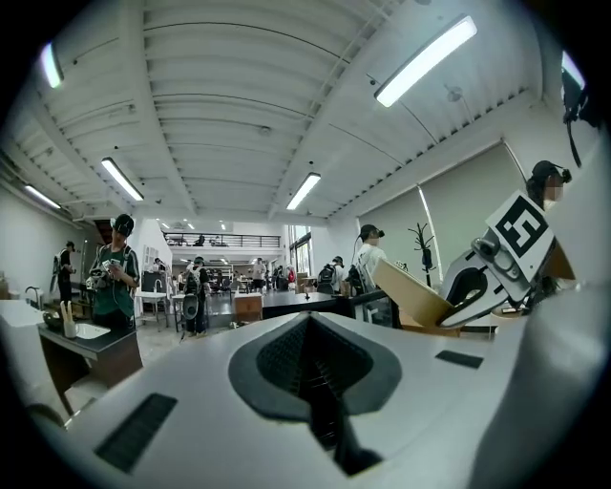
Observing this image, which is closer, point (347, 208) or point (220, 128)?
point (220, 128)

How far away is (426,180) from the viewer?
6.354 ft

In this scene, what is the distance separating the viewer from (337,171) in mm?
2298

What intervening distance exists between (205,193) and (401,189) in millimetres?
3718

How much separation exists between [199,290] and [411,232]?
13.127 ft

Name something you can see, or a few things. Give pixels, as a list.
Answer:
- container [411,291]

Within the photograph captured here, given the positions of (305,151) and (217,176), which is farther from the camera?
(217,176)

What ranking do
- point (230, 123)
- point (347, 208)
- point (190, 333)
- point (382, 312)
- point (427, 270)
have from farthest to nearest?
point (347, 208) → point (190, 333) → point (427, 270) → point (230, 123) → point (382, 312)

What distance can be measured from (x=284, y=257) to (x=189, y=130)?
3955 mm

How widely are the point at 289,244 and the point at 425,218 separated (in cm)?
363.1

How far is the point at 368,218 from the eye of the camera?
10.569ft

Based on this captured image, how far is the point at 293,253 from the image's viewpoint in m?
4.590

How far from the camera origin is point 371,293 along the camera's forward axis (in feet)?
2.045

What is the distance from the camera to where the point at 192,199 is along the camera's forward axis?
2458mm

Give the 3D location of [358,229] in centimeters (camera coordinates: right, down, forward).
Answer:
(127.6, -31.4, 334.3)

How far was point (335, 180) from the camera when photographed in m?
2.540

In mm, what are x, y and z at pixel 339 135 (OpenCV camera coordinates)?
(431, -1373, 1560)

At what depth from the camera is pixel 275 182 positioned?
2464 millimetres
